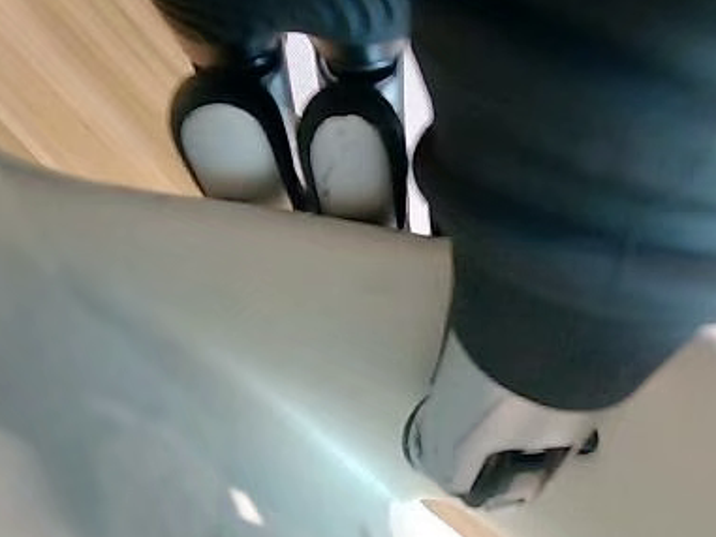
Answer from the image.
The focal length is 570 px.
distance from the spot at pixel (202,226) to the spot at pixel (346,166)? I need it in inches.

Approximately 1.1 in.

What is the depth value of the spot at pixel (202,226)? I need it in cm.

I'd say 10.5 cm.

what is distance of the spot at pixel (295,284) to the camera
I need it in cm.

Estimated at 9.5 cm.

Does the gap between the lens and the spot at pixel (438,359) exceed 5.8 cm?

Yes

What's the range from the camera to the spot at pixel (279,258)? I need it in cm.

Somewhere near 9.8 cm.

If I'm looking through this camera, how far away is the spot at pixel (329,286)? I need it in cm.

Estimated at 9.2 cm.

